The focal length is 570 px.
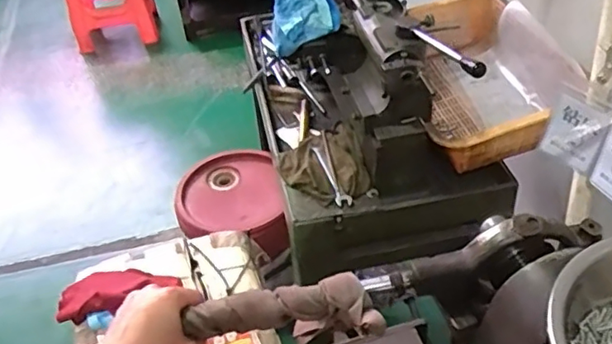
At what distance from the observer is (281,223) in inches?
54.72

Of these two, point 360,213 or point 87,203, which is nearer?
point 360,213

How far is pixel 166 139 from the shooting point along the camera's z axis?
2.33 meters

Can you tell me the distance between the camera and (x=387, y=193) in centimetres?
91.6

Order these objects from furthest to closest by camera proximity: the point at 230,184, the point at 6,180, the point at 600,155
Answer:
the point at 6,180
the point at 230,184
the point at 600,155

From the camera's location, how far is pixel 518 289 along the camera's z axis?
46.8 centimetres

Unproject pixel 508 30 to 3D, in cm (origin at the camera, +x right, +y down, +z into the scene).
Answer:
(39.9, -28.0, 111.3)

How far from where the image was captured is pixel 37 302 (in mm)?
1642

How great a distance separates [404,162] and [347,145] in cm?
13.3

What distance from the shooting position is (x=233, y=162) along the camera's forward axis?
1572 millimetres

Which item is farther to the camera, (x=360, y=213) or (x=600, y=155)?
(x=360, y=213)

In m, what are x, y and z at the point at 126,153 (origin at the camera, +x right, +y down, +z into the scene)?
(-0.691, -0.070, 2.251)

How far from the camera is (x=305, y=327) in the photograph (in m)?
0.55

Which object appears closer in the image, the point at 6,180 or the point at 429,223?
the point at 429,223

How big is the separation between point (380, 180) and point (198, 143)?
5.029 feet

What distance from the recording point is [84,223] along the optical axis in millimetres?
2044

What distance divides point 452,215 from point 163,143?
5.271ft

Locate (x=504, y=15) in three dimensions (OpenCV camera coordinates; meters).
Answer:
(0.392, -0.310, 1.117)

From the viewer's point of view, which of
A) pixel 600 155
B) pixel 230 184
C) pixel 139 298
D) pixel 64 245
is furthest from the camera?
pixel 64 245

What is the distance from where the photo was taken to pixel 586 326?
408mm

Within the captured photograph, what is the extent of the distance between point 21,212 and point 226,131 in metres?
0.80

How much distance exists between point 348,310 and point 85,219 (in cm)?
173.3

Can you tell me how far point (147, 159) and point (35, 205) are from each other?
0.41m
